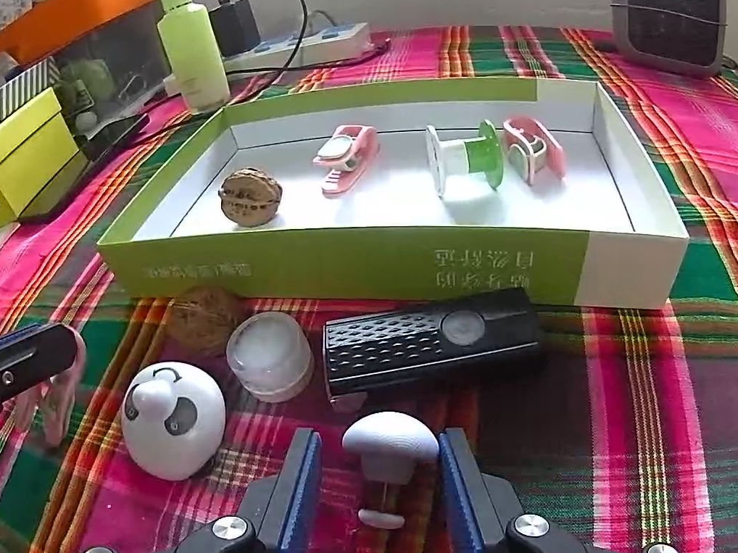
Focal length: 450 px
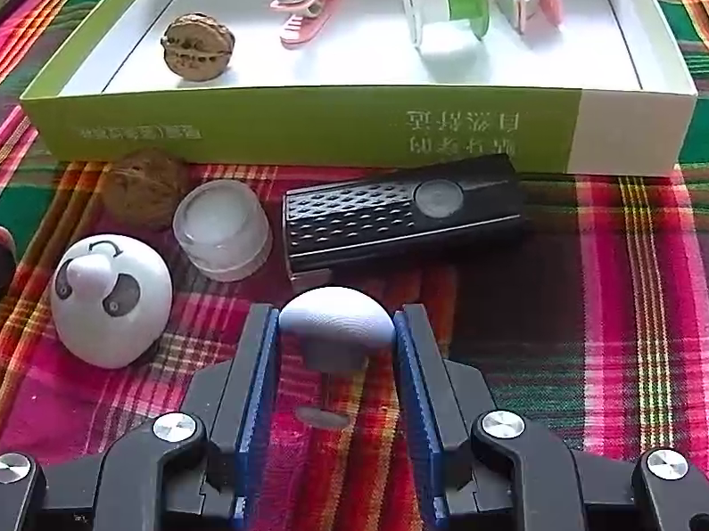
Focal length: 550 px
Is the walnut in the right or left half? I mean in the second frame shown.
Left
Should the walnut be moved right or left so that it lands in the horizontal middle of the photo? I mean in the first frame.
Right
